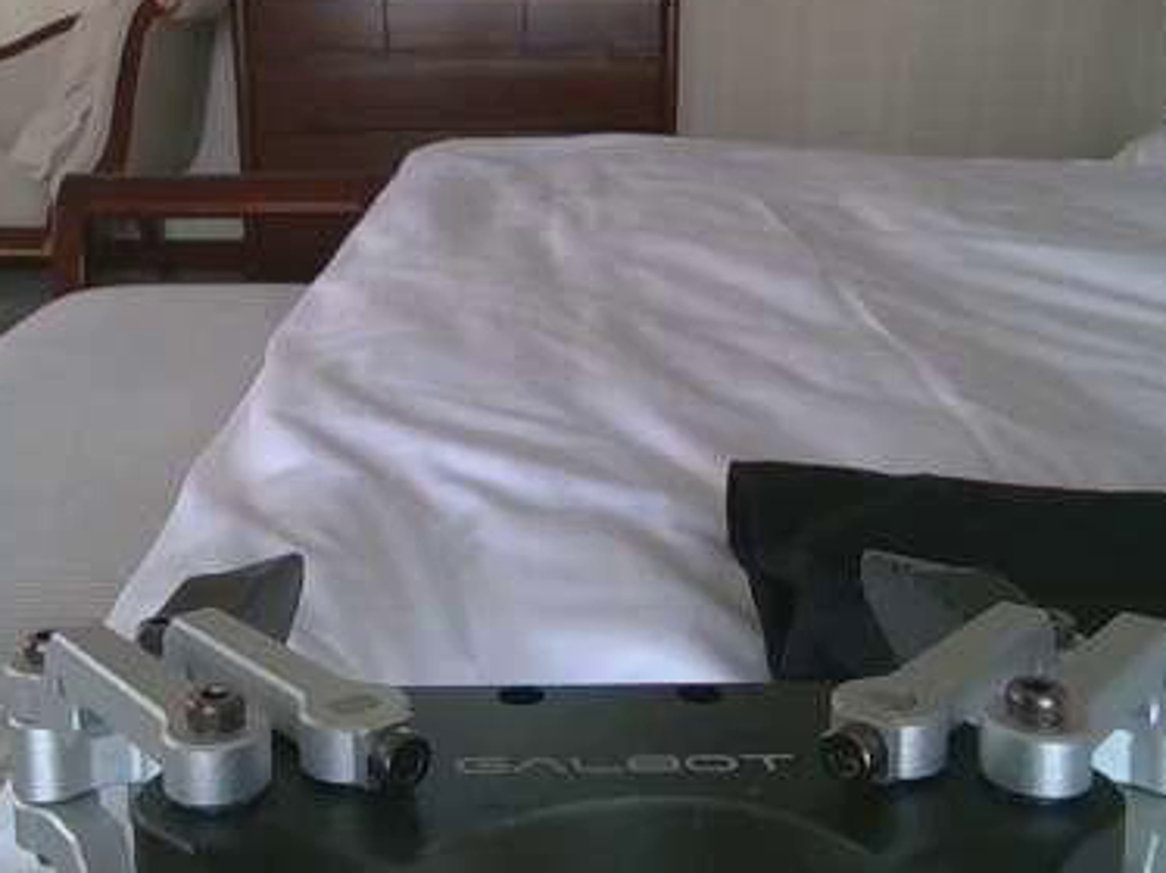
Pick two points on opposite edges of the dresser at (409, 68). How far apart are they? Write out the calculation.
True size ≈ 114.2 cm
Endpoints: (238, 68), (678, 68)
Size in the image = 678 - 238 = 440 px
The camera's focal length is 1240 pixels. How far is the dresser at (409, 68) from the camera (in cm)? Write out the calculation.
Distance from the camera = focal length · true size / size in the image = 1240 · 114.2 / 440 = 321.8 cm
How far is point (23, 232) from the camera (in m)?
2.983
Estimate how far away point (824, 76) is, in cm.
367.8
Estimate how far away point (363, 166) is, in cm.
325.4
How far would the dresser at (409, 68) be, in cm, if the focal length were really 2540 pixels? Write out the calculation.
Distance from the camera = focal length · true size / size in the image = 2540 · 114.2 / 440 = 659.2 cm
